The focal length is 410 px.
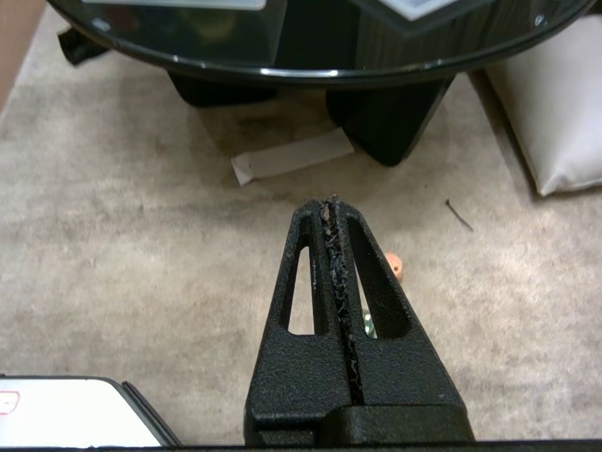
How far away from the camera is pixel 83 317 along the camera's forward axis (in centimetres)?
69.9

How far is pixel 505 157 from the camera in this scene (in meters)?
0.892

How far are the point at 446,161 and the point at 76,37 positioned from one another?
3.198 feet

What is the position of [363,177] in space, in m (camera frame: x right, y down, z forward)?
(0.131, -0.102, 0.861)

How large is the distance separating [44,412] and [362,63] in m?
0.492

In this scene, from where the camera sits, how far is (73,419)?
0.403m

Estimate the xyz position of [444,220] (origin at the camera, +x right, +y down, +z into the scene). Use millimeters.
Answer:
(281, -13, 808)

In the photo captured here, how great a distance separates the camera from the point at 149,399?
2.070 ft

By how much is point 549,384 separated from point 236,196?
63.6 centimetres

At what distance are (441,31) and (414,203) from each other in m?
0.405

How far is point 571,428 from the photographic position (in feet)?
2.006

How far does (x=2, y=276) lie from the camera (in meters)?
0.739

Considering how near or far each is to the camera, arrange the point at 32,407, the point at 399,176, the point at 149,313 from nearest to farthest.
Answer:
1. the point at 32,407
2. the point at 149,313
3. the point at 399,176

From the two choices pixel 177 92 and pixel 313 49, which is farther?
pixel 177 92

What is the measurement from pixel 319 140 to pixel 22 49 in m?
0.880

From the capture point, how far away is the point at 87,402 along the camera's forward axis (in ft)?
1.349

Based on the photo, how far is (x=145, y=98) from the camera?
38.88 inches

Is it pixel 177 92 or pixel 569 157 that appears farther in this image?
pixel 177 92

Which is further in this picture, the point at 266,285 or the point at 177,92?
the point at 177,92

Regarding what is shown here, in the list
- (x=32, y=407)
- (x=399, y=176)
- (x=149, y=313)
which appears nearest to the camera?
(x=32, y=407)

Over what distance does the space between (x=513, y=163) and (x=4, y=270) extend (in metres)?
1.044

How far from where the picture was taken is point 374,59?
444 millimetres

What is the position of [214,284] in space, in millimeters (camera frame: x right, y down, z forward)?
(-157, 105, 734)
